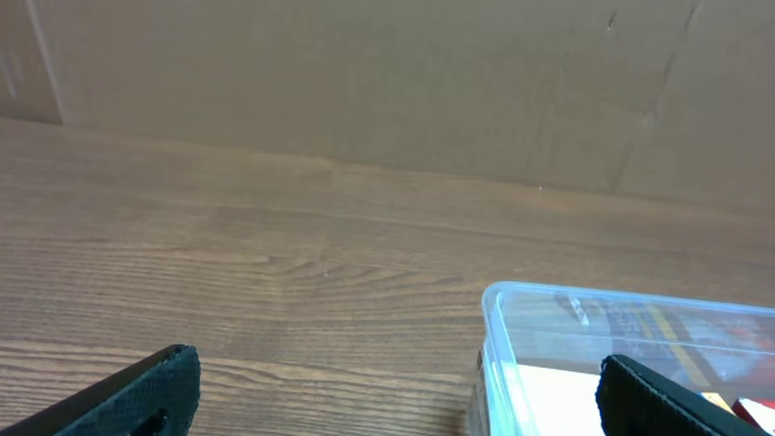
The container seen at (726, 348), left of the hand or right of it?
a) right
b) left
a
